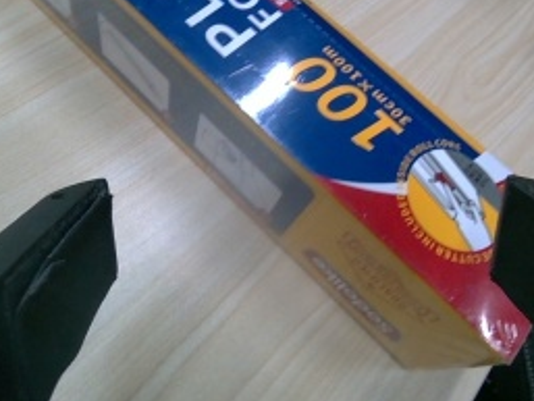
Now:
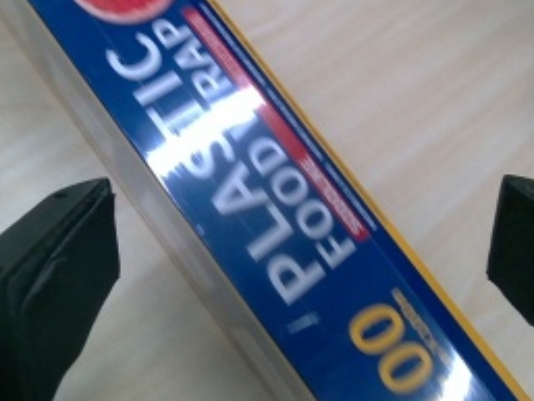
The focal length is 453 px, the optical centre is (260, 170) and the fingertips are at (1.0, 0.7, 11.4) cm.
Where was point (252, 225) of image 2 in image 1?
[187, 3]
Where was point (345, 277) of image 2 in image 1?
[276, 36]
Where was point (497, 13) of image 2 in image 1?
out of view
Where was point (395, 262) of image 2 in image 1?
[322, 28]
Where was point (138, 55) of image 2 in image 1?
out of view
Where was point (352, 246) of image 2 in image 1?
[279, 14]
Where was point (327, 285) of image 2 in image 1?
[258, 39]
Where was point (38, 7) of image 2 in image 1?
out of view
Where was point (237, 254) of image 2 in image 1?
[176, 24]
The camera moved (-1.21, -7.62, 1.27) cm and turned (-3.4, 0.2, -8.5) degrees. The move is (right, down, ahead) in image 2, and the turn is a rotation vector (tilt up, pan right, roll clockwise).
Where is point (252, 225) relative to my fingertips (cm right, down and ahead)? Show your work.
Same point in image 1: (187, 3)
Lens distortion: small
With the camera's turn undone = (187, 3) rotated by (3.4, -0.2, 8.5) degrees = (212, -38)
Parallax in y = -38 − 225 = -263 px
Pixels from centre = -38 − 170 = -208 px
Depth = (focal length × move down − pixels from centre × move ahead) ÷ parallax = (453 × (-7.62) − (-208) × 1.27) ÷ (-263) = (-3451.86 − (-264.16)) ÷ (-263) = -3187.7 ÷ (-263) = 12.1 cm
Right of the camera = (x − centre x) × depth ÷ focal length = (252 − 260) × 12.1 ÷ 453 = -0.2 cm
Down from the camera = (y − centre y) × depth ÷ focal length = (225 − 170) × 12.1 ÷ 453 = 1.5 cm
From the fingertips = (right, down, depth) − fingertips = (-0.2, 1.5, 12.1) − (1.0, 0.7, 11.4) = (-1.2, 0.8, 0.7) cm
Would the fingertips close on that exact spot? yes
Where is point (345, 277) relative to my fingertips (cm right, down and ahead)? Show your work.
Same point in image 1: (276, 36)
Lens distortion: small
With the camera's turn undone = (276, 36) rotated by (3.4, -0.2, 8.5) degrees = (297, 10)
Parallax in y = 10 − 277 = -267 px
Pixels from centre = 10 − 170 = -160 px
Depth = (focal length × move down − pixels from centre × move ahead) ÷ parallax = (453 × (-7.62) − (-160) × 1.27) ÷ (-267) = (-3451.86 − (-203.2)) ÷ (-267) = -3248.66 ÷ (-267) = 12.2 cm
Right of the camera = (x − centre x) × depth ÷ focal length = (345 − 260) × 12.2 ÷ 453 = 2.3 cm
Down from the camera = (y − centre y) × depth ÷ focal length = (277 − 170) × 12.2 ÷ 453 = 2.9 cm
From the fingertips = (right, down, depth) − fingertips = (2.3, 2.9, 12.2) − (1.0, 0.7, 11.4) = (1.3, 2.2, 0.8) cm
Would the fingertips close on that exact spot? no
